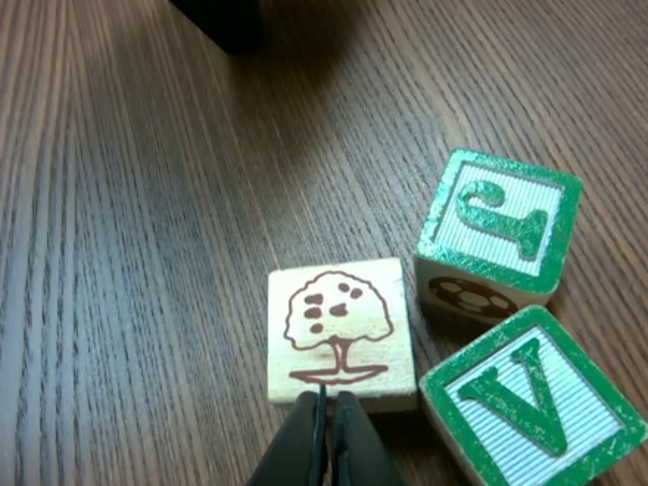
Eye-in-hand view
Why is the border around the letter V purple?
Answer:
It's green, not purple.
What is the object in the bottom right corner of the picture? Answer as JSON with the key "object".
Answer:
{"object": "toy alphabet block"}
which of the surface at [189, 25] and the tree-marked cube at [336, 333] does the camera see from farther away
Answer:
The surface at [189, 25].
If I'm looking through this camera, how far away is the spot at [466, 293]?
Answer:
4.4 inches.
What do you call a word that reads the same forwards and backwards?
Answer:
It is called a palindrome.
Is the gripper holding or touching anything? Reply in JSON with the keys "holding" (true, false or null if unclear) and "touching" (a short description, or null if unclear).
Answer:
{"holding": false, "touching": "possibly the near edge of the wooden block in front of its tips, but contact is unclear"}
